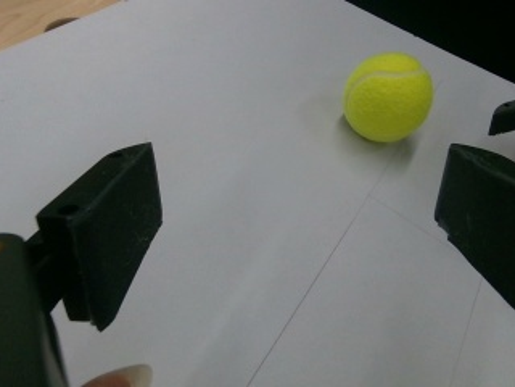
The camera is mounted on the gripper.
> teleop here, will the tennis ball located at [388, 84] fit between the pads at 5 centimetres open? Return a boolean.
False
